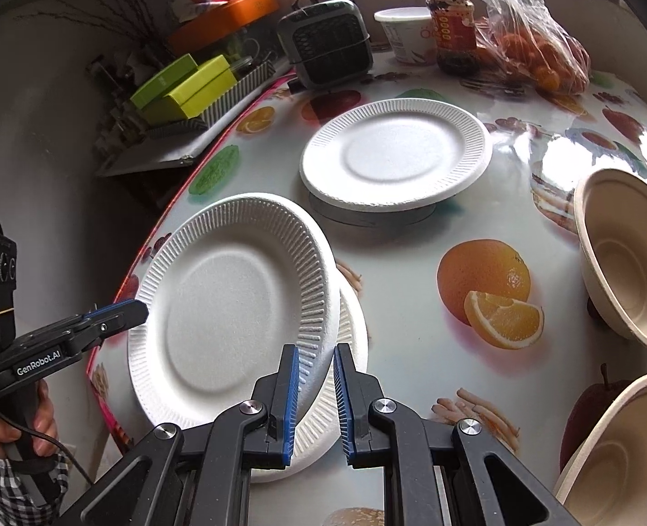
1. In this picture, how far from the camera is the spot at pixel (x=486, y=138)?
approximately 19.2 cm
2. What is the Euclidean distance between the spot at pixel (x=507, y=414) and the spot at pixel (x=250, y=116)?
approximately 47.5 cm
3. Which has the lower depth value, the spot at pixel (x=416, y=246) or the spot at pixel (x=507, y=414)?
the spot at pixel (x=507, y=414)
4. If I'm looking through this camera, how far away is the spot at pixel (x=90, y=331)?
approximately 13.0 cm
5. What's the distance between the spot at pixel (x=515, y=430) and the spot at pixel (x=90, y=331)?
approximately 26.4 cm
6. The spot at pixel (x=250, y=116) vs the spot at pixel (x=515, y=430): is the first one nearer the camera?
no
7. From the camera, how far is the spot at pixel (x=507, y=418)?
approximately 11.3 cm
